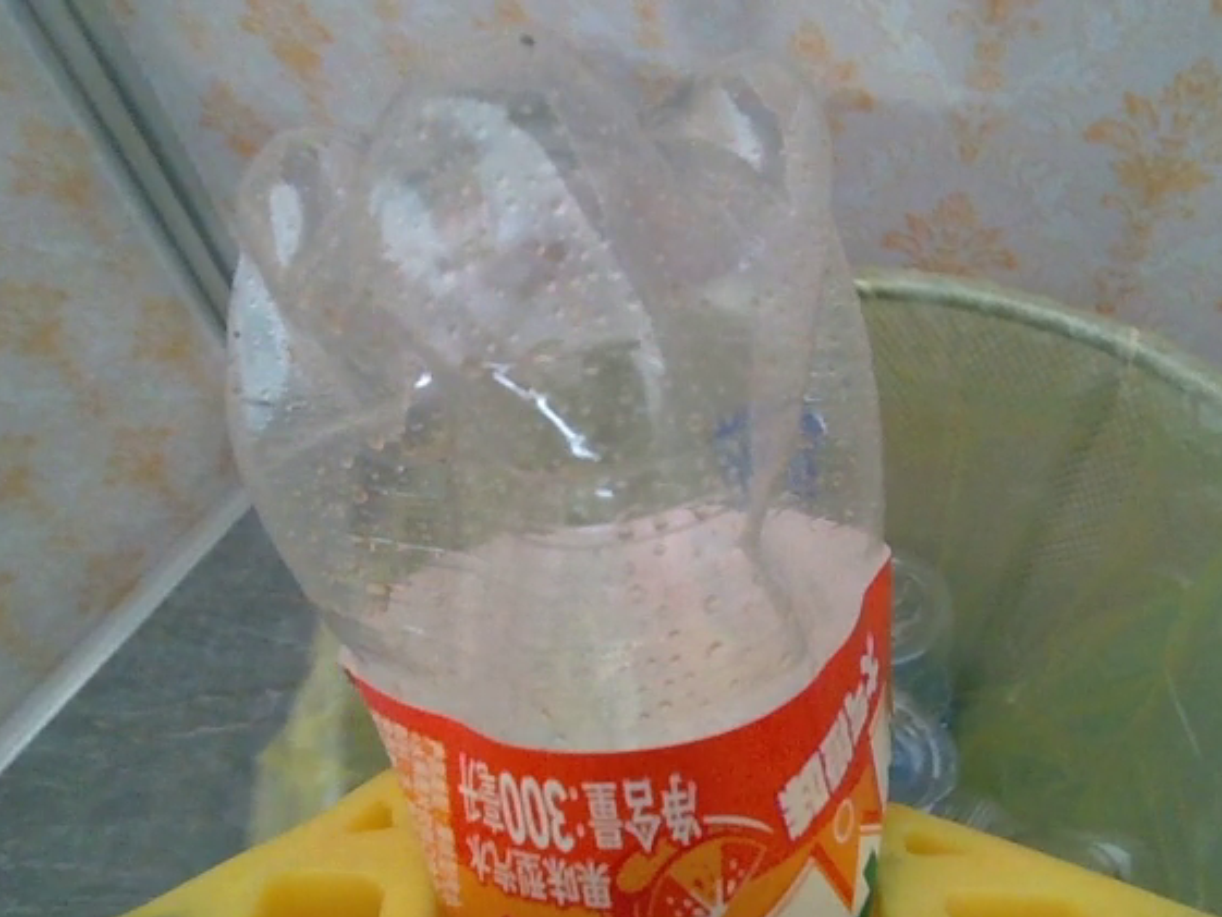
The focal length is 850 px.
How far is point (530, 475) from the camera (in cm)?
7.4
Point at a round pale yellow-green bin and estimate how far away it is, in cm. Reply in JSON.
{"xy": [1144, 539], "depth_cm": 24.8}
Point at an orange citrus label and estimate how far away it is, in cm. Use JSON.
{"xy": [676, 894], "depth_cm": 5.9}
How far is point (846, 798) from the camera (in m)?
0.065
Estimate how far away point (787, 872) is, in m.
0.061
